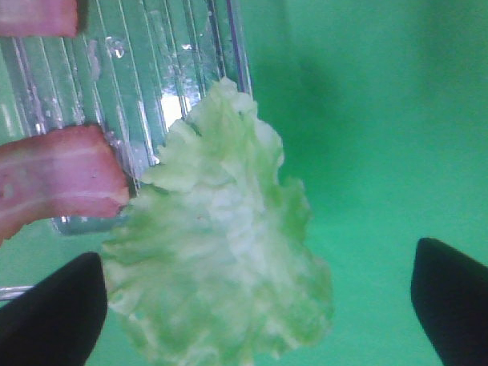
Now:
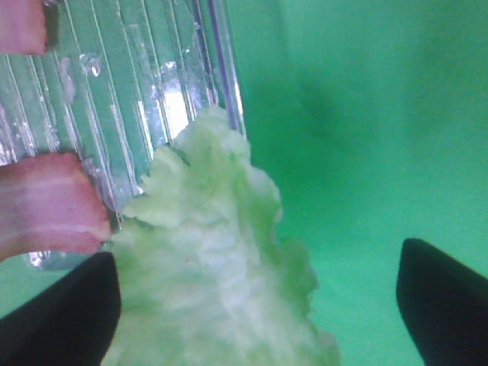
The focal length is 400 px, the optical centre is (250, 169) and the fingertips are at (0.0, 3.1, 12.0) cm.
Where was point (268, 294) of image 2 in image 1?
[271, 235]
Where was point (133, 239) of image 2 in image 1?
[150, 202]
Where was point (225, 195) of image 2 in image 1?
[234, 157]
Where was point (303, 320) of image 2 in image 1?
[300, 250]
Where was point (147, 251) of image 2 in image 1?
[162, 211]
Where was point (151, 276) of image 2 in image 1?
[167, 232]
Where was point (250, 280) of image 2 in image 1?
[255, 226]
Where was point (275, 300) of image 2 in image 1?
[276, 239]
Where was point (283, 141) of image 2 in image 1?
[285, 117]
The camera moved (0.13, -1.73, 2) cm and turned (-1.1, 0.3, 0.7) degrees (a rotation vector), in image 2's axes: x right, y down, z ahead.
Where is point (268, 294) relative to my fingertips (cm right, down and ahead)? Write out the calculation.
In image 1: (271, 235)
Lens distortion: small
Without the rotation = (271, 235) rotated by (1.1, -0.3, -0.7) degrees = (270, 227)
Parallax in y = 227 - 294 = -67 px
Pixels from centre = 227 - 169 = 58 px
Depth = (focal length × move down - pixels from centre × move ahead) / parallax = (400 × (-1.73) - 58 × 2) / (-67) = (-692 - 116) / (-67) = -808 / (-67) = 12.1 cm
Right of the camera = (x - centre x) × depth / focal length = (268 - 250) × 12.1 / 400 = 0.5 cm
Down from the camera = (y - centre y) × depth / focal length = (294 - 169) × 12.1 / 400 = 3.8 cm
Offset = (right, down, depth) - fingertips = (0.5, 3.8, 12.1) - (0.0, 3.1, 12.0) = (0.5, 0.7, 0.1) cm
Between the fingers? yes
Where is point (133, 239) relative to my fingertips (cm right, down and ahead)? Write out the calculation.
In image 1: (150, 202)
Lens distortion: small
Without the rotation = (150, 202) rotated by (1.1, -0.3, -0.7) degrees = (148, 196)
Parallax in y = 196 - 239 = -43 px
Pixels from centre = 196 - 169 = 27 px
Depth = (focal length × move down - pixels from centre × move ahead) / parallax = (400 × (-1.73) - 27 × 2) / (-43) = (-692 - 54) / (-43) = -746 / (-43) = 17.3 cm
Right of the camera = (x - centre x) × depth / focal length = (133 - 250) × 17.3 / 400 = -5.1 cm
Down from the camera = (y - centre y) × depth / focal length = (239 - 169) × 17.3 / 400 = 3.0 cm
Offset = (right, down, depth) - fingertips = (-5.1, 3.0, 17.3) - (0.0, 3.1, 12.0) = (-5.1, -0.1, 5.3) cm
Between the fingers? no
